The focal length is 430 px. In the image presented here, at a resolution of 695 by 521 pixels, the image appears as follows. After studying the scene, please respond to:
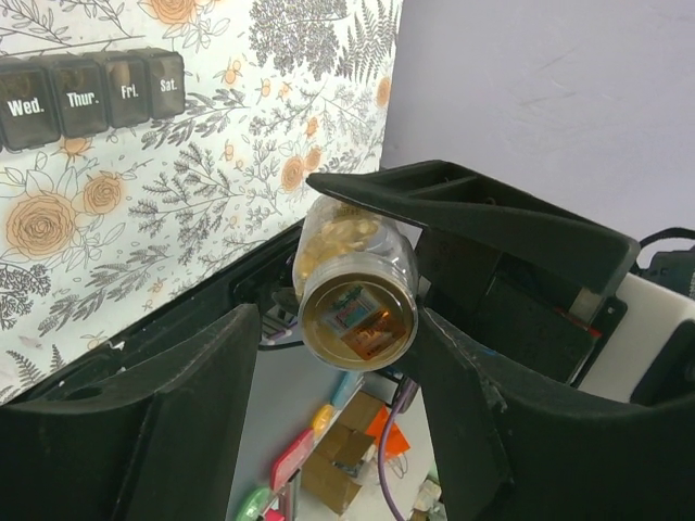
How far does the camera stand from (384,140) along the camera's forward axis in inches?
26.93

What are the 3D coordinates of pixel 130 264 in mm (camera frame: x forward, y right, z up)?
(322, -158, 0)

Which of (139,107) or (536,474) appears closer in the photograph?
(536,474)

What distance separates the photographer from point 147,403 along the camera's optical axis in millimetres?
67

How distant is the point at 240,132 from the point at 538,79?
1.316ft

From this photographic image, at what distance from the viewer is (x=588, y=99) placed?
1.728 feet

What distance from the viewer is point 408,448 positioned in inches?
94.87

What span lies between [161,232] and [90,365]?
0.378ft

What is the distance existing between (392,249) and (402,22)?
54.4cm

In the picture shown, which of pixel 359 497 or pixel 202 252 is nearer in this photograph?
pixel 202 252

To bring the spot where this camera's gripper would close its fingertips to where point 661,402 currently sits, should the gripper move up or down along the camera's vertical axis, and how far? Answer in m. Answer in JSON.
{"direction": "down", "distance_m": 0.032}

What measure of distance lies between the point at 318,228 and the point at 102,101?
0.526 ft

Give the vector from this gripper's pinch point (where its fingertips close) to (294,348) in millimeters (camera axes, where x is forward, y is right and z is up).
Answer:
(490, -65, -109)

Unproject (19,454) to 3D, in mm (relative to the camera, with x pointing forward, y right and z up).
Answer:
(45, -34, -20)

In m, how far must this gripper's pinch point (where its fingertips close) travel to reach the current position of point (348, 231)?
0.032

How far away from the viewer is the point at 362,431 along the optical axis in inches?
89.45

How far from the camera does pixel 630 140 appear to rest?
0.522m

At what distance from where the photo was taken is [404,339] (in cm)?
14.3

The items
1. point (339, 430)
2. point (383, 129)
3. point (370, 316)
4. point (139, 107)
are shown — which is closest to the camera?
point (370, 316)

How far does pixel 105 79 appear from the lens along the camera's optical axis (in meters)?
0.233

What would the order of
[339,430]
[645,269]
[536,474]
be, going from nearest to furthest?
1. [536,474]
2. [645,269]
3. [339,430]

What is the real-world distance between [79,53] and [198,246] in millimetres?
177

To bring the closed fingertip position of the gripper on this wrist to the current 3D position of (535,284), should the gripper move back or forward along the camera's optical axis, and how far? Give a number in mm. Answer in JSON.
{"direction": "forward", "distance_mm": 35}

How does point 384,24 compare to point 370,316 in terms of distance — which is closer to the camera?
point 370,316

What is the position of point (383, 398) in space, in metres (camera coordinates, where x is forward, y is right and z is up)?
(2.541, 0.268, -0.803)

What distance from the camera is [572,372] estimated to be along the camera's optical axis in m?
0.167

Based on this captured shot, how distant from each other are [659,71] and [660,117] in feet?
0.172
